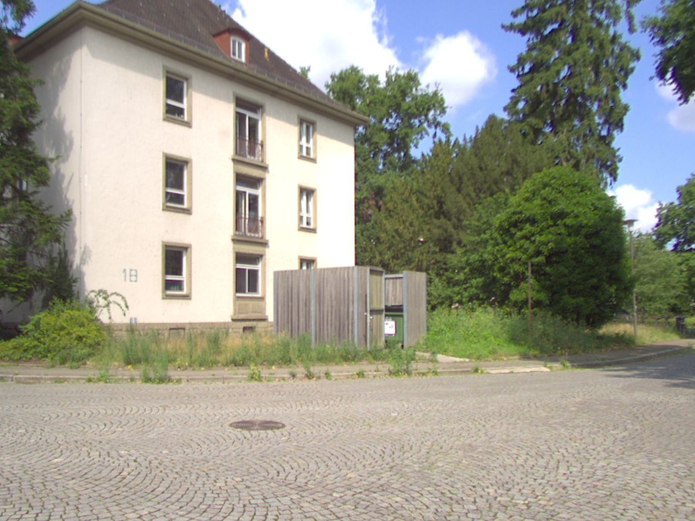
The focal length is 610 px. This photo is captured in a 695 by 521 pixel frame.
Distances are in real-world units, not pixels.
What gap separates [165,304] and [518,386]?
601 inches

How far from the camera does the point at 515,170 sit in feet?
108

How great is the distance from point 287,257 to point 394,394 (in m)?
19.3

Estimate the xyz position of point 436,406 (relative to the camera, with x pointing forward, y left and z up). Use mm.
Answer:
(9737, -1364, -2217)

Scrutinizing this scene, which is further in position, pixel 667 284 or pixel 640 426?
pixel 667 284

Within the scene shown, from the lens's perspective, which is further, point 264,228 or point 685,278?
point 685,278

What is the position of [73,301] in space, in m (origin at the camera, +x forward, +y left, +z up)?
(19.00, 8.96, -1.28)

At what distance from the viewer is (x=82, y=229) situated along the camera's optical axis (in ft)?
68.8

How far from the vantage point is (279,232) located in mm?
29476

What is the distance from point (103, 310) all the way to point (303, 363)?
9281mm

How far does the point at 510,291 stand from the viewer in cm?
2649

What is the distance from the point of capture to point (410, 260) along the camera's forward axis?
37926 mm

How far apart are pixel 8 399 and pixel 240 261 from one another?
20202 millimetres

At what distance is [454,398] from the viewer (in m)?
10.6

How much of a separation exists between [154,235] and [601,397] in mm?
17454

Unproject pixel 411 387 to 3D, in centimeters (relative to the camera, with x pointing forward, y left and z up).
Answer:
(1219, -122, -244)

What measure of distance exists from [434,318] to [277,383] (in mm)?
10380

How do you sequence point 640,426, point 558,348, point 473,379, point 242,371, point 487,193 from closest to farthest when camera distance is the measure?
point 640,426, point 473,379, point 242,371, point 558,348, point 487,193

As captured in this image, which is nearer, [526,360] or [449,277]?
[526,360]

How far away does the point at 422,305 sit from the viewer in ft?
68.8

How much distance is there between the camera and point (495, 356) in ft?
62.2

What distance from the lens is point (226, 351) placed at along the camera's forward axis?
16045 millimetres

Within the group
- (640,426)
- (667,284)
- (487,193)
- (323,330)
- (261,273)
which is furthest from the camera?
(667,284)
